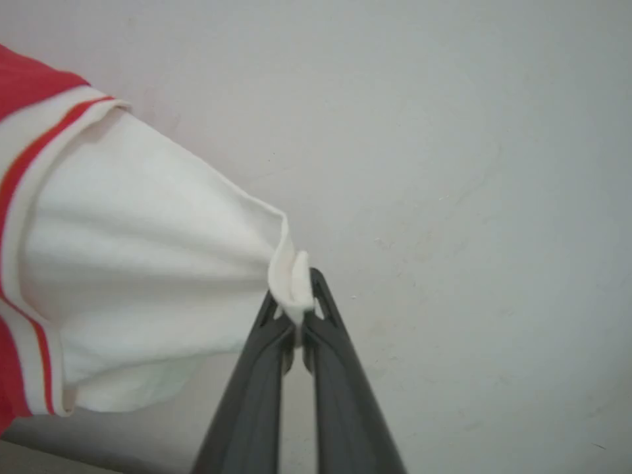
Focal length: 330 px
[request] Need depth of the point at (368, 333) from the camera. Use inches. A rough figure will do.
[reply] 12 inches
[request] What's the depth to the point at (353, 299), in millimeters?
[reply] 295 millimeters
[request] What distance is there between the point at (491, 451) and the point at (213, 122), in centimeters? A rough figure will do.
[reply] 53 centimeters
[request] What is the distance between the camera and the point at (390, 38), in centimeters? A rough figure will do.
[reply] 21 centimeters
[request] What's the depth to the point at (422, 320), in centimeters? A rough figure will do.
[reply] 31 centimeters
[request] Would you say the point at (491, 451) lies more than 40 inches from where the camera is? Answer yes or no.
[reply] no
